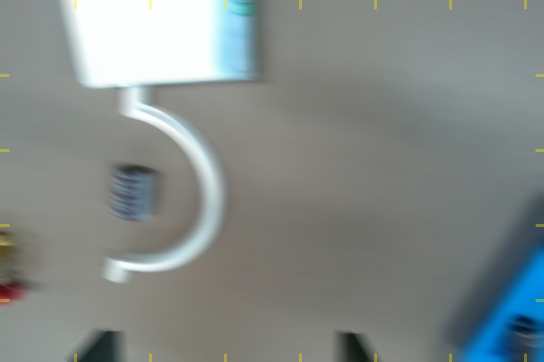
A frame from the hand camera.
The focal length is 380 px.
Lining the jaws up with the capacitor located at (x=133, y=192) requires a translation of 4 inches to the left and 3 inches up.
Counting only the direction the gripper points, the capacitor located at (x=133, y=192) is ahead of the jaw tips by 7 inches.
